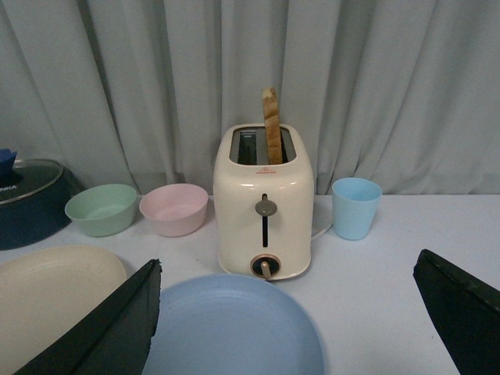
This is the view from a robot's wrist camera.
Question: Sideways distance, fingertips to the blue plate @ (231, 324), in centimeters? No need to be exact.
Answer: 3 cm left.

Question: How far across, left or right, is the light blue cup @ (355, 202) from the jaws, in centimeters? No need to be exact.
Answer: 15 cm right.

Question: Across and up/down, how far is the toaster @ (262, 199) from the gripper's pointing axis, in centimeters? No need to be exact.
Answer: 1 cm right; 12 cm down.

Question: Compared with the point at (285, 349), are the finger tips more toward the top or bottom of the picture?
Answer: Top.

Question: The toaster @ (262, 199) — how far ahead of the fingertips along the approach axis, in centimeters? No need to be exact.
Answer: Roughly 23 cm.

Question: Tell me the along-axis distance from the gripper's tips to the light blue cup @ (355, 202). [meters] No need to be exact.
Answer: Roughly 0.31 m.

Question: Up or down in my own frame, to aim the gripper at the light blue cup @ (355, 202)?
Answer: Down.

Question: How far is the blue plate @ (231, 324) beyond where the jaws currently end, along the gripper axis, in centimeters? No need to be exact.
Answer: Roughly 16 cm.

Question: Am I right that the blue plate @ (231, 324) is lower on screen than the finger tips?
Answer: Yes.

